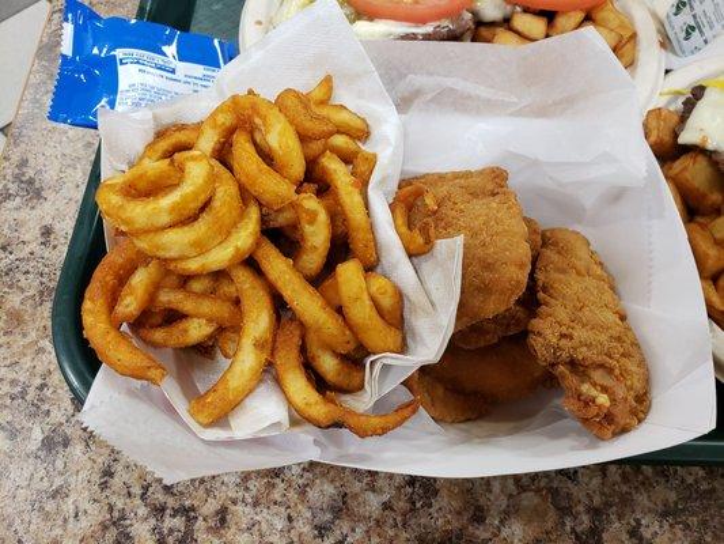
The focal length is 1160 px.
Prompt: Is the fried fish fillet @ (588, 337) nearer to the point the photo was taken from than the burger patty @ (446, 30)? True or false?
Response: true

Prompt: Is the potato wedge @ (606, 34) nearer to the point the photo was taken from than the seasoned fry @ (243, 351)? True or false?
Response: false

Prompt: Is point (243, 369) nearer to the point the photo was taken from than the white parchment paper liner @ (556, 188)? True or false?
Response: true

